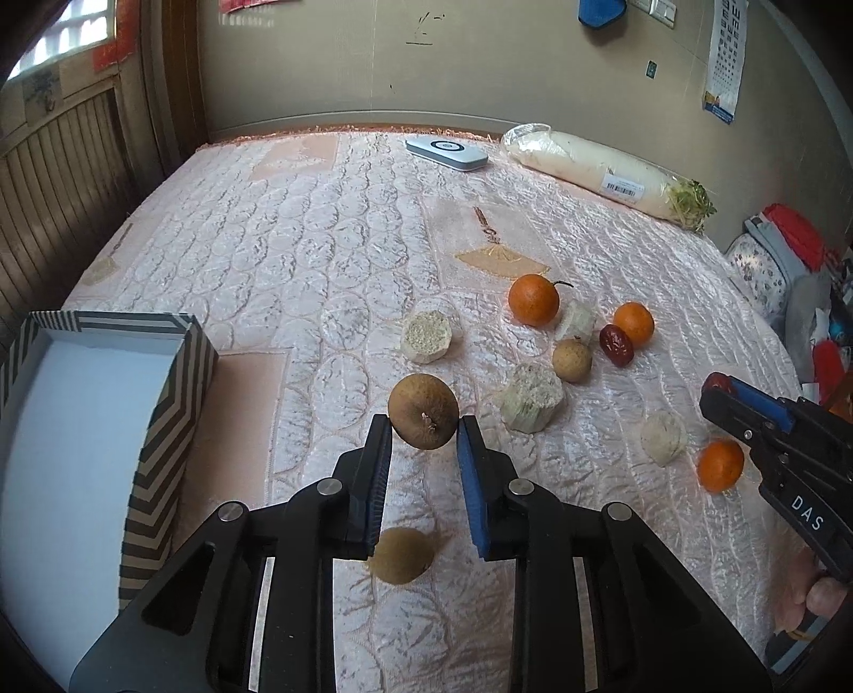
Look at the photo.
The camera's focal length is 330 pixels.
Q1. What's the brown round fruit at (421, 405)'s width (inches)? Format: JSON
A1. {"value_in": 1.1}

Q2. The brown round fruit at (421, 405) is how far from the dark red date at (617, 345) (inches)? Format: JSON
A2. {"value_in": 5.8}

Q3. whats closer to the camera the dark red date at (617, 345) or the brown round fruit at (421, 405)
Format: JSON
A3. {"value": "brown round fruit"}

